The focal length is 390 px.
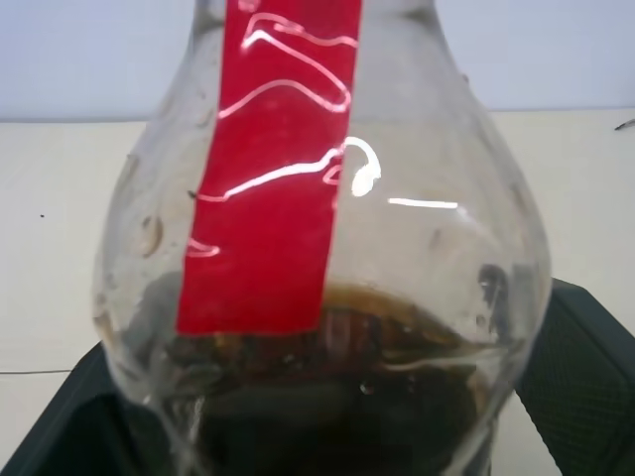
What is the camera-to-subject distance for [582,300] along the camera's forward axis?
7.4 cm

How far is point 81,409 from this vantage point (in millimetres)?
63

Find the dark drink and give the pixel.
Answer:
(327, 397)

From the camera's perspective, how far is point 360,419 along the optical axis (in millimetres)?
60

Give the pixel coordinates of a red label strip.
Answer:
(272,169)

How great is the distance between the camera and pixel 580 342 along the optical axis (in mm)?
64
